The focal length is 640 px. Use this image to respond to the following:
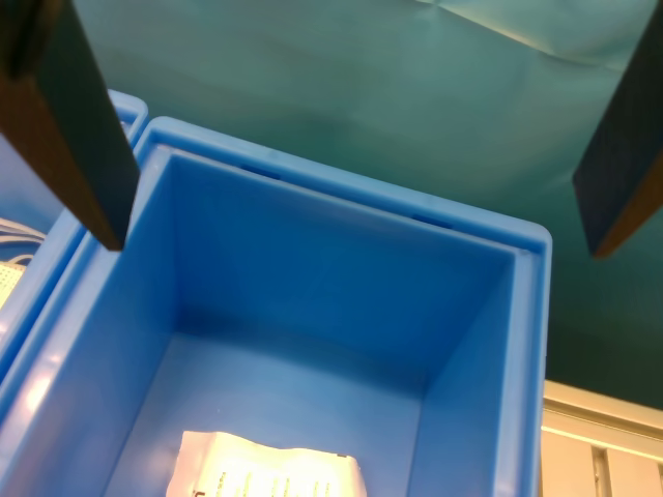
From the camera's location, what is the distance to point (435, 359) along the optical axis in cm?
31.3

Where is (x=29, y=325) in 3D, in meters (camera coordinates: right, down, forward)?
(-0.086, 0.022, 0.182)

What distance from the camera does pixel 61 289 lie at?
0.188 metres

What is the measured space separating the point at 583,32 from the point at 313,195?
176mm

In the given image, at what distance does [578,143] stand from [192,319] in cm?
23.4

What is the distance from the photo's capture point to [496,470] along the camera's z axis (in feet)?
0.619

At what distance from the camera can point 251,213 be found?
243mm

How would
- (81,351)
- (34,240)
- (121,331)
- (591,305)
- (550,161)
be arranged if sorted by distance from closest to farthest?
(81,351), (121,331), (34,240), (550,161), (591,305)

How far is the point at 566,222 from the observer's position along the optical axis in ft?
1.379

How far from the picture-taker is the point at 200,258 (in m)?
0.278

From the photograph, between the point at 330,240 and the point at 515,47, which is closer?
the point at 330,240

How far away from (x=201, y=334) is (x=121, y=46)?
175 mm

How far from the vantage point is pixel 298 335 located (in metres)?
0.325

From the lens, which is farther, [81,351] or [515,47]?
[515,47]

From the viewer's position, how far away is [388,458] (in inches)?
12.27

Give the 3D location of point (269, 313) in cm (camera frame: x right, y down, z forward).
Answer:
(-3.1, 3.2, 31.0)

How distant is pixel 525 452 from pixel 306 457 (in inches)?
5.32

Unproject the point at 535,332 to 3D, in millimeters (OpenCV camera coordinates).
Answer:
(66, 28, 211)

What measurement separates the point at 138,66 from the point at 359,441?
248 mm

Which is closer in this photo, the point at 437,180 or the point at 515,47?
the point at 515,47

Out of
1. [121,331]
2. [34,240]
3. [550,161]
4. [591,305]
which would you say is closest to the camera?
[121,331]

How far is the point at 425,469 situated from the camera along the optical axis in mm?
278

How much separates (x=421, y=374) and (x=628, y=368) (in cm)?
28.0
